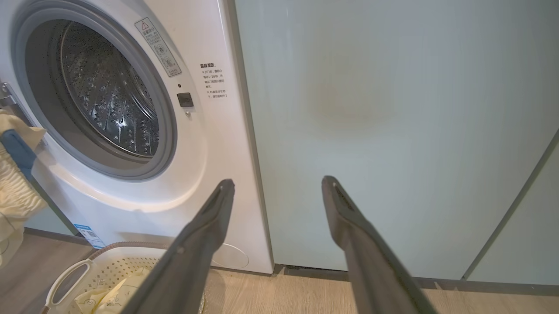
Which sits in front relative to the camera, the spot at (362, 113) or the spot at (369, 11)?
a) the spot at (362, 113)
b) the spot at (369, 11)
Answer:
b
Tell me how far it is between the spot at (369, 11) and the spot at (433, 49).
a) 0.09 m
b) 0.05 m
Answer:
a
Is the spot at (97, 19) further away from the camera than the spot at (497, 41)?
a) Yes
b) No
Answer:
a
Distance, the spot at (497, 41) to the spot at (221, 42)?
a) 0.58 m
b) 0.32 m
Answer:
b
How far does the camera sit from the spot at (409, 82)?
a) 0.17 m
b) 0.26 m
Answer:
b
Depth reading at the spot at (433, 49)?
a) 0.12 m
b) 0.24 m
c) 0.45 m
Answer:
b
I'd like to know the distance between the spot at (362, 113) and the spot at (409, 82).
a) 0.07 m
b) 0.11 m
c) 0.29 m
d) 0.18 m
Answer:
a
